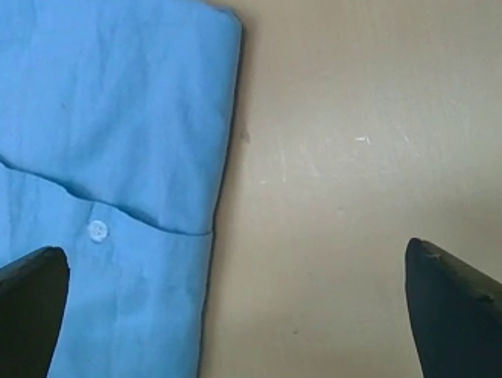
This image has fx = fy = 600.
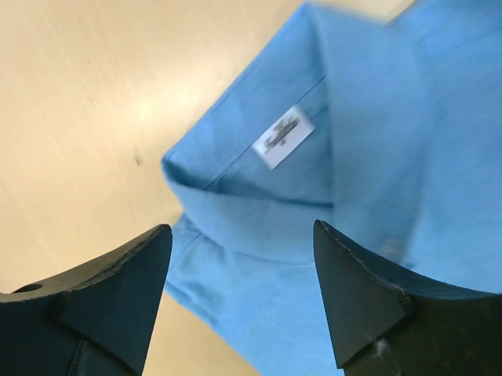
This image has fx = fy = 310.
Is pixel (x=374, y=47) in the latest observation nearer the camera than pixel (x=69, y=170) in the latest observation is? Yes.
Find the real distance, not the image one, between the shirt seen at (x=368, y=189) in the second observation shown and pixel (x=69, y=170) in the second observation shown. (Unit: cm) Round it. The distance is about 22 centimetres.
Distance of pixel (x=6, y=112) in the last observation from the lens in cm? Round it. Roughly 23 centimetres.
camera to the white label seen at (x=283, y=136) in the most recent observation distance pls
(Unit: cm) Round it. The depth is 18 centimetres.
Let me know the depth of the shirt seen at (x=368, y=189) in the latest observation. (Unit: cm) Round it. Close to 18 centimetres.
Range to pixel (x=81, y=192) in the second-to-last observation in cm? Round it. I'd estimate 34 centimetres.
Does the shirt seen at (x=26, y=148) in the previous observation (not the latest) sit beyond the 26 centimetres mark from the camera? Yes.
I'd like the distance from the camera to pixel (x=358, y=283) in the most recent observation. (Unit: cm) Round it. 9 centimetres, roughly.
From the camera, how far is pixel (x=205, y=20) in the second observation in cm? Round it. Looks like 18 centimetres.
